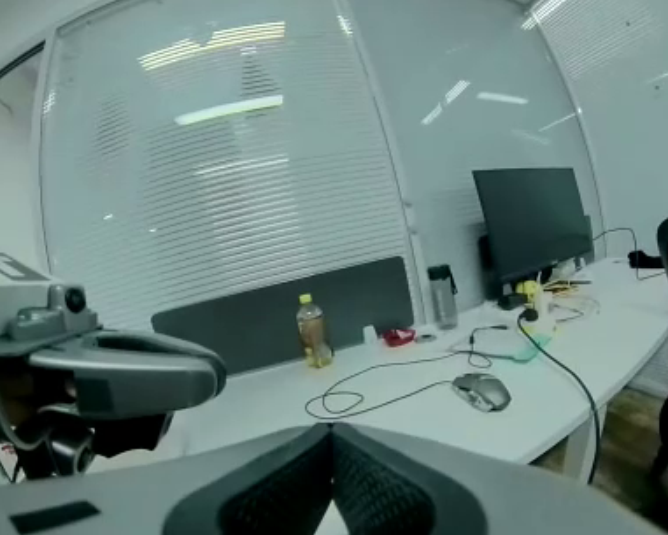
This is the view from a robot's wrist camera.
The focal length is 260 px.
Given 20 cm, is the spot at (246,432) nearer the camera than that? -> No
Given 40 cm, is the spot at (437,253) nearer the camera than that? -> No
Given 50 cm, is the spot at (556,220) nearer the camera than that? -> No
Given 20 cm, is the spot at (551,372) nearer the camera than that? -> No
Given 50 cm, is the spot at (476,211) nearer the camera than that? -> No
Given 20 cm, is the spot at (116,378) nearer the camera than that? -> Yes
